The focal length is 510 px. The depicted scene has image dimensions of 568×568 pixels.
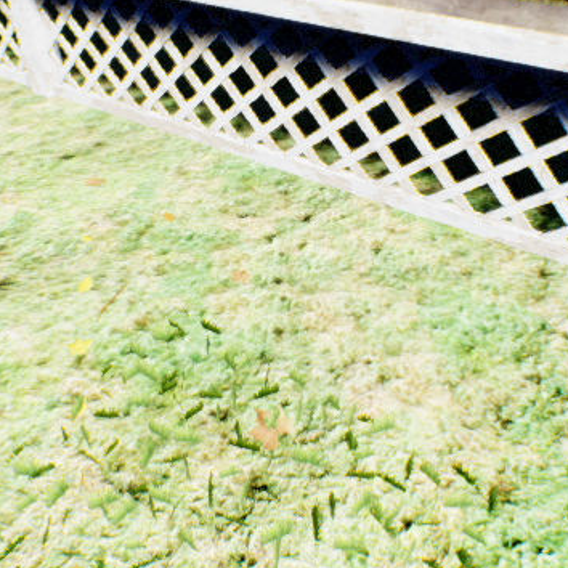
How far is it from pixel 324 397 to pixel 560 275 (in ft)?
4.70

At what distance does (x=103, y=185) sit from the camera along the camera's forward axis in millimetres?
3022

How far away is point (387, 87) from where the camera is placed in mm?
2588

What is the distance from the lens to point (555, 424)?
2028mm

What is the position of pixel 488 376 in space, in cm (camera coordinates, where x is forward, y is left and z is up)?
(217, -81, -35)

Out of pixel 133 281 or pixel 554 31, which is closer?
pixel 554 31

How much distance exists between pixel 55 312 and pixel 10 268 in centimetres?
42

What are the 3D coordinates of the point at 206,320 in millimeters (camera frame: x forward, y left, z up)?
(2292, 349, -149)

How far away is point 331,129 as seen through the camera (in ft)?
9.51

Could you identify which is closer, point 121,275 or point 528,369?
point 528,369

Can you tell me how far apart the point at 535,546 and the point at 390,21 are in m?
2.04

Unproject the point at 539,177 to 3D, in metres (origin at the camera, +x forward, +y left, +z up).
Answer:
(2.52, -1.24, 0.53)

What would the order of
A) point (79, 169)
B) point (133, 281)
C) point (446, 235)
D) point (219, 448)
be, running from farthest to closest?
point (79, 169) → point (446, 235) → point (133, 281) → point (219, 448)

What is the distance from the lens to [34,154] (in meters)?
3.24

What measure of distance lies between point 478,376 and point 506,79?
1330 mm

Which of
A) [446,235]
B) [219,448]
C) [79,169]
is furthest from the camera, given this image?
[79,169]

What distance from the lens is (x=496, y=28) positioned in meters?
2.08

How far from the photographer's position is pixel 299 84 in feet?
9.32

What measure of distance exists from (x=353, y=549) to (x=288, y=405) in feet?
1.72

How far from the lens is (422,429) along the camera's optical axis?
1978 mm

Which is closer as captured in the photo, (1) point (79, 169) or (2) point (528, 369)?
(2) point (528, 369)

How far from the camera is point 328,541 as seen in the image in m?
1.68

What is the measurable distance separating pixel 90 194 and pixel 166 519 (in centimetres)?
194
